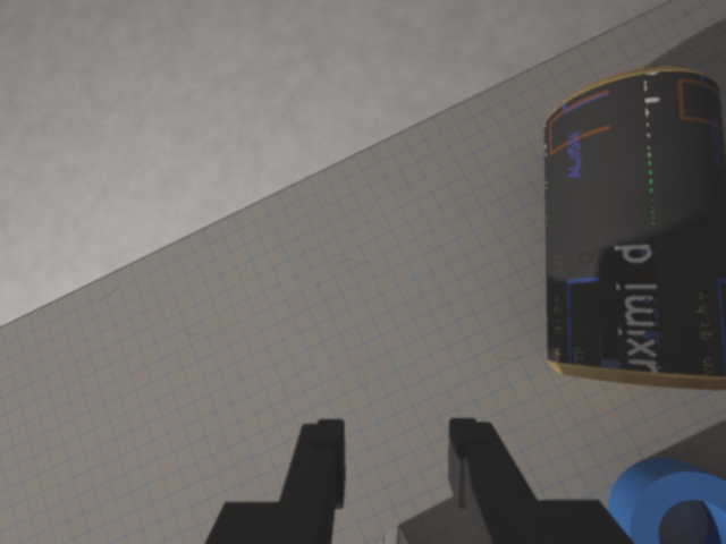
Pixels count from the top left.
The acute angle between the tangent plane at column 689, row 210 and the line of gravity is 84 deg.
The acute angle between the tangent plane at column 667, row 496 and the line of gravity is 90 deg.
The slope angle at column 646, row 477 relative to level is 90 deg.
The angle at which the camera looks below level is 79 deg.
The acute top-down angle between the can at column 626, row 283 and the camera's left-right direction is 87 deg.
